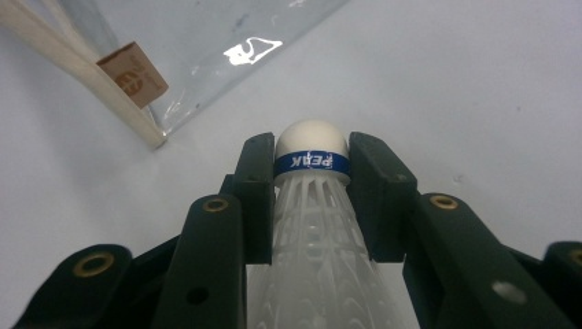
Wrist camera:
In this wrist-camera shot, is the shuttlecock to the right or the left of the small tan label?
Right
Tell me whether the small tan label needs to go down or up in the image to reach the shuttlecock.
Down
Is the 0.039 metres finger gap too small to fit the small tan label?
No
